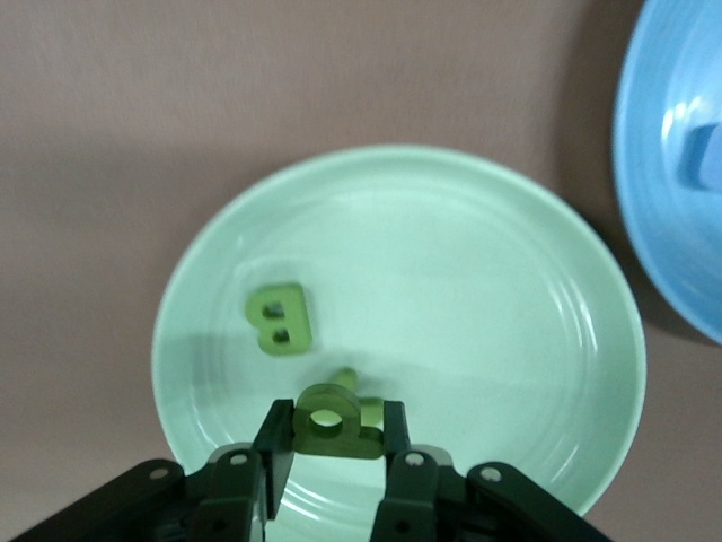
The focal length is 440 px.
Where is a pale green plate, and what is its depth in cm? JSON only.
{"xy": [477, 305], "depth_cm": 18.8}
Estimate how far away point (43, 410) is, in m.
0.220
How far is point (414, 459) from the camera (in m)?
0.117
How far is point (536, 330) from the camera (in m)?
0.189
